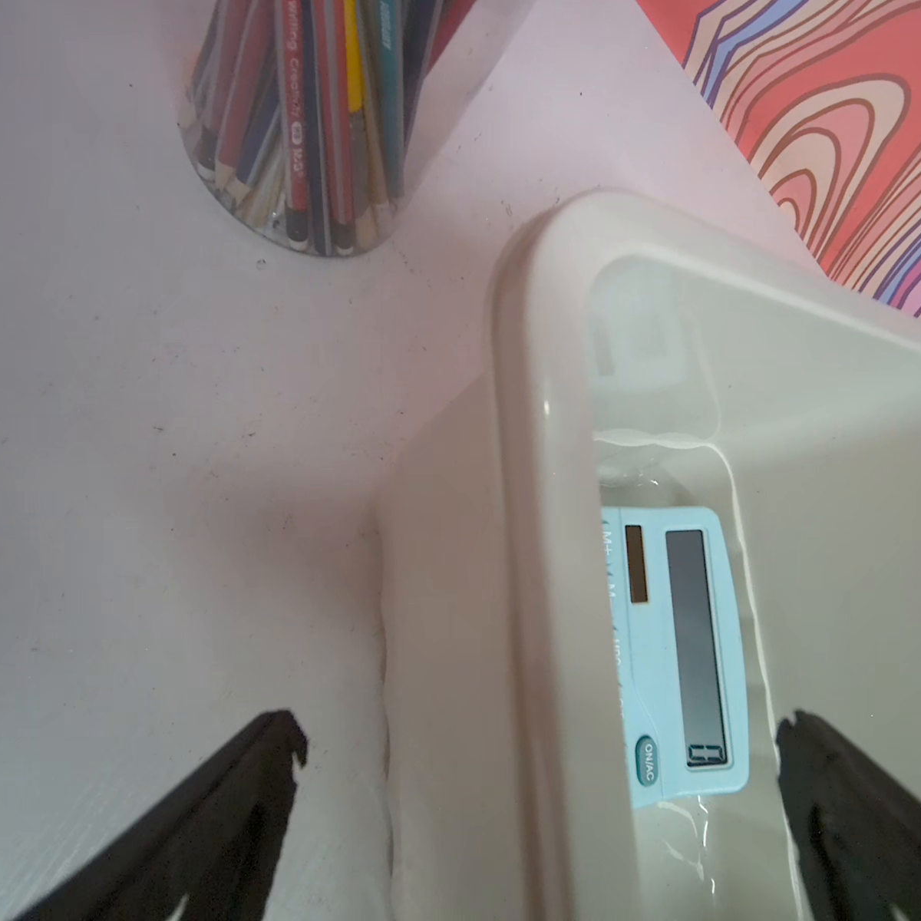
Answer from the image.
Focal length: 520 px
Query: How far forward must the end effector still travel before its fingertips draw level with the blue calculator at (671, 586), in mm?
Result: 112 mm
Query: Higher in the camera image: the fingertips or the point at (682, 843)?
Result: The fingertips
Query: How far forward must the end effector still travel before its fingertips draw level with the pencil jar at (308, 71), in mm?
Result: 116 mm
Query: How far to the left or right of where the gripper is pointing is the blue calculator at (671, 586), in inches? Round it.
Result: 2 in to the right
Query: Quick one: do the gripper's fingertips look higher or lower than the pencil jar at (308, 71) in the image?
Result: Lower
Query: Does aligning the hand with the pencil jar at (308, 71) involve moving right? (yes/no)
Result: No
